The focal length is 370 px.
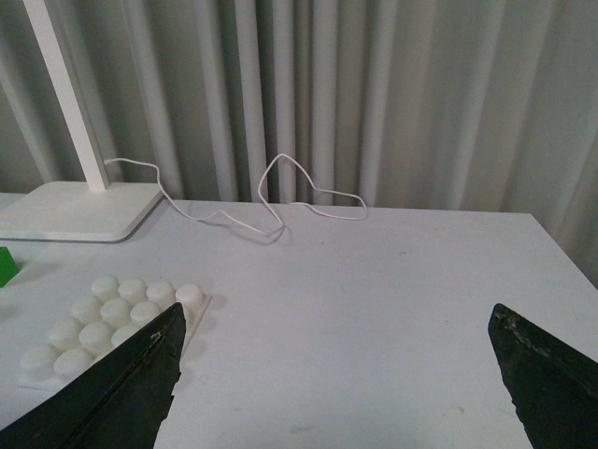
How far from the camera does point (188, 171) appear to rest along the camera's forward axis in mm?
648

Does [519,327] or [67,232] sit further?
[67,232]

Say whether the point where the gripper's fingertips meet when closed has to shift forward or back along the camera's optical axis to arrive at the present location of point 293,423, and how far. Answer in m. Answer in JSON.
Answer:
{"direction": "forward", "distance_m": 0.182}

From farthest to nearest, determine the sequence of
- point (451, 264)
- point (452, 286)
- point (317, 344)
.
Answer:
1. point (451, 264)
2. point (452, 286)
3. point (317, 344)

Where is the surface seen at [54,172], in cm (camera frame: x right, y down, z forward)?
(-43.8, -10.1, 65.9)

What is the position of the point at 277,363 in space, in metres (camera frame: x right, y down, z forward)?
(-0.019, 0.119, 0.330)

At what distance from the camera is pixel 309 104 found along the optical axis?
54.9 centimetres

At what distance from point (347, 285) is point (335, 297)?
0.080 ft

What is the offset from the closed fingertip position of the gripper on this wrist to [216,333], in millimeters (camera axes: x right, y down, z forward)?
(-88, 79, 260)

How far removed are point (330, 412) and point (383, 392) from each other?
1.89 inches

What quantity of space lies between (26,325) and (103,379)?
15.31 inches

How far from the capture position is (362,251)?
0.478 meters

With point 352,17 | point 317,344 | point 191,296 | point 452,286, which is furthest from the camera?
point 352,17

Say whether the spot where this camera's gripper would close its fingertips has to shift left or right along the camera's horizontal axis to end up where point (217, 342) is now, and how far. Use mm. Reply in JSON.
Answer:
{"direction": "left", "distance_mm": 85}

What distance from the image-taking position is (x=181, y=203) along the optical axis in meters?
0.599

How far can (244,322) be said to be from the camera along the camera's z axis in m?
0.373

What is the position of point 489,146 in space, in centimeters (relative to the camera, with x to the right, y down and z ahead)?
(28.7, -12.5, 56.0)

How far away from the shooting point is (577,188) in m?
0.548

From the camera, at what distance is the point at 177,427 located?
0.280 m

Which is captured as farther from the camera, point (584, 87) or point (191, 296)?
point (584, 87)

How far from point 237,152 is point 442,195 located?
1.119ft

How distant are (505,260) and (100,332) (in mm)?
454

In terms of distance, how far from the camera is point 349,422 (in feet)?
0.923

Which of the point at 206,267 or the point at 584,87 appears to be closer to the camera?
the point at 206,267

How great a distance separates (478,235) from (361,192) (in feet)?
0.605

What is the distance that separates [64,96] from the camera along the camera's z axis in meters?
0.518

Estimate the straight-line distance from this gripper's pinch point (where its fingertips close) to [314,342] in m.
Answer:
0.263
